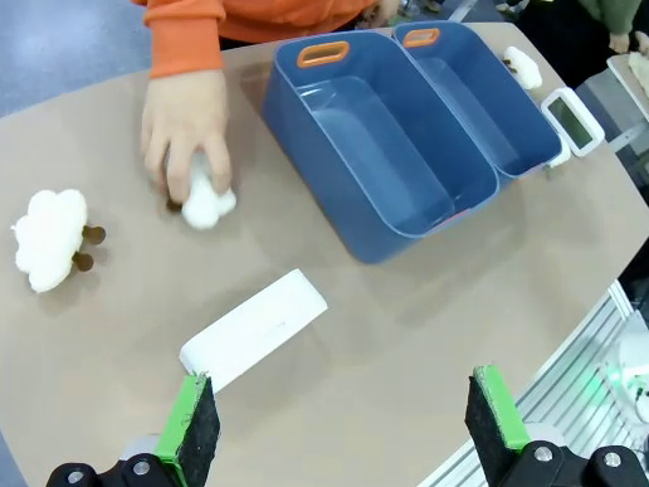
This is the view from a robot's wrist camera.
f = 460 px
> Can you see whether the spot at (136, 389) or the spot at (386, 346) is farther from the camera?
the spot at (386, 346)
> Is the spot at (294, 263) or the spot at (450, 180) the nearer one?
the spot at (294, 263)
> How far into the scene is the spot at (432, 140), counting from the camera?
606 millimeters
